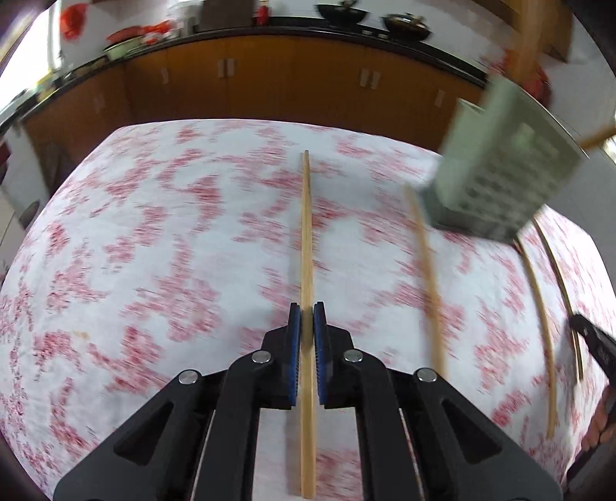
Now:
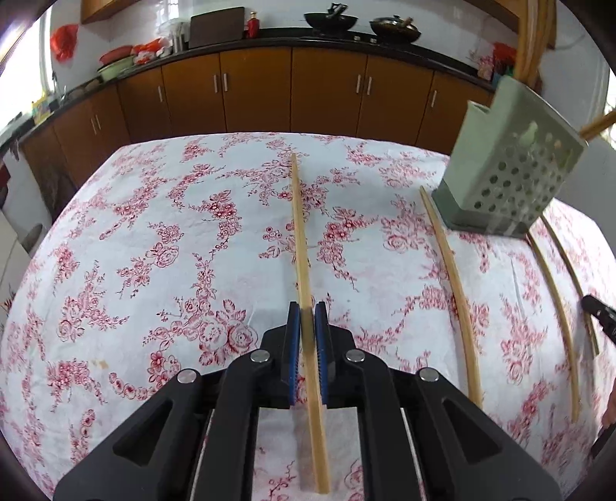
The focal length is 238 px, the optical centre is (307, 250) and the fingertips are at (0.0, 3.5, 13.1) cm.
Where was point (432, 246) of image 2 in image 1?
[411, 243]
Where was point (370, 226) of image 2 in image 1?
[349, 217]
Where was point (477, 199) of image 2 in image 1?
[464, 200]
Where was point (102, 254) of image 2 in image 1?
[92, 231]
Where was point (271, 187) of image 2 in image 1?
[255, 174]
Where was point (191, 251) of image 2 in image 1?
[173, 232]
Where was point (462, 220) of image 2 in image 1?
[447, 220]
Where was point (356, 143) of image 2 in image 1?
[348, 136]
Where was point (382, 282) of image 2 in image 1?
[354, 274]
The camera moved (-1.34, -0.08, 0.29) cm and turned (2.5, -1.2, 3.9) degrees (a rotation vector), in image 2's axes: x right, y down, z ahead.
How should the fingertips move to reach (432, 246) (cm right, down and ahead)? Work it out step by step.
In image 1: (411, 243)
Lens distortion: too large to triangulate
Estimated depth ≈ 16.7 cm
Right of the camera ≈ 9.8 cm
Down from the camera ≈ -0.3 cm
Offset = (right, down, depth) − fingertips = (9.8, -0.3, 16.7) − (0.0, 3.5, 13.1) = (9.8, -3.8, 3.6) cm
Would closing now pinch that exact spot? no
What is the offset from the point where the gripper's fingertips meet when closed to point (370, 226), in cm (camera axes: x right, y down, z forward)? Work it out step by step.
In image 1: (349, 217)
Lens distortion: too large to triangulate
Estimated depth ≈ 17.6 cm
Right of the camera ≈ 4.8 cm
Down from the camera ≈ -1.9 cm
Offset = (right, down, depth) − fingertips = (4.8, -1.9, 17.6) − (0.0, 3.5, 13.1) = (4.8, -5.4, 4.5) cm
Would closing now pinch that exact spot? no
